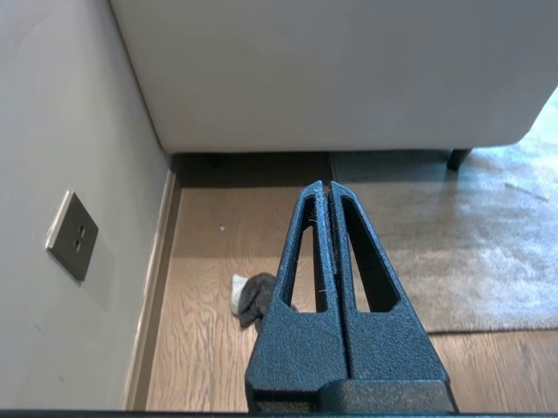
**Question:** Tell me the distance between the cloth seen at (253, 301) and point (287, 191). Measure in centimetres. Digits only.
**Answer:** 33.6

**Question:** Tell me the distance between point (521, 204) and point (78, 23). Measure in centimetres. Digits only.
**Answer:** 102.1

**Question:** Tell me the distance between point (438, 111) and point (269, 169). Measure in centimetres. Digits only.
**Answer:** 44.8

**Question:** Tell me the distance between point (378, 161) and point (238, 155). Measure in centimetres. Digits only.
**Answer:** 38.8

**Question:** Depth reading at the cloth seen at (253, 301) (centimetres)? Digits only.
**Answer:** 76.2

